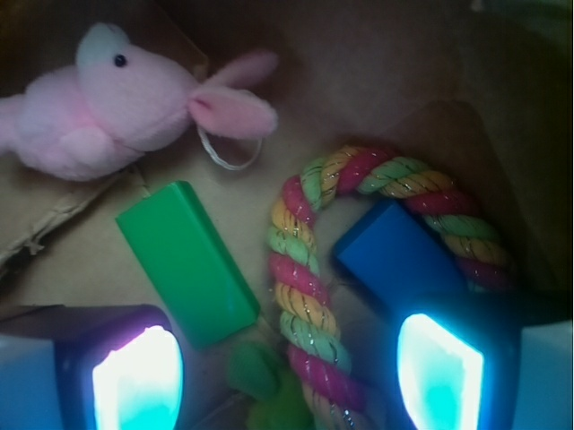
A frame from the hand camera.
Prompt: In this picture, how far from the camera is the surface at (191,37), in centimetres? Number only.
Response: 12.3

Prompt: Let me know the depth of the surface at (63,226). Use centimetres. Number only.
Response: 12.5

Prompt: depth of the surface at (154,176)
Use centimetres. Number only.
Response: 12.8

Prompt: how much further back is the surface at (254,338) compared to the surface at (473,226)
Use centimetres. Number only.
Response: 3.3

Prompt: Find the distance between the surface at (477,246) and the camera. Use centimetres. Number only.
Response: 9.3

